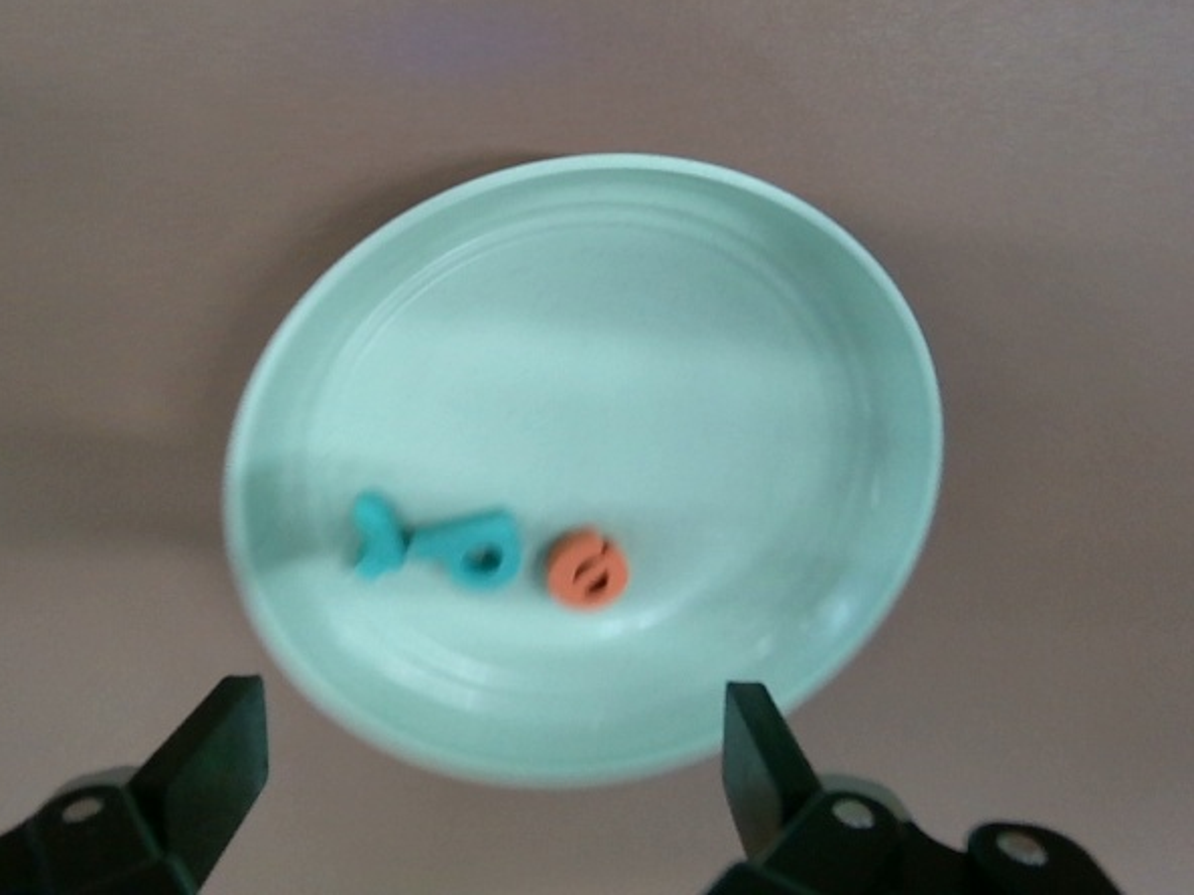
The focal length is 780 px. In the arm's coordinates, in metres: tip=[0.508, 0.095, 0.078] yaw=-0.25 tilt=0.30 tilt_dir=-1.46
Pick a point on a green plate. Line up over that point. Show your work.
Green plate: pixel (751, 331)
Going straight down, the gripper lands at: (486, 518)
Gap right in the image ≈ 0.076 m
Gap up in the image ≈ 0.054 m
Image right, in the arm's axes = (cos(yaw), sin(yaw)) = (cos(-0.25), sin(-0.25)) = (0.969, -0.247)
Image up, in the arm's axes = (-sin(yaw), cos(yaw)) = (0.247, 0.969)
Move = gap right × image right + gap up × image up = 0.076 × (0.969, -0.247) + 0.054 × (0.247, 0.969) = (0.087, 0.034) m
Goal = tip + move = (0.508, 0.095) + (0.087, 0.034) = (0.595, 0.129) m
Distance to move = √(0.087² + 0.034²) = 0.093 m
Lined up already (within 0.02 m)? 0.093 ≥ 0.02, so no
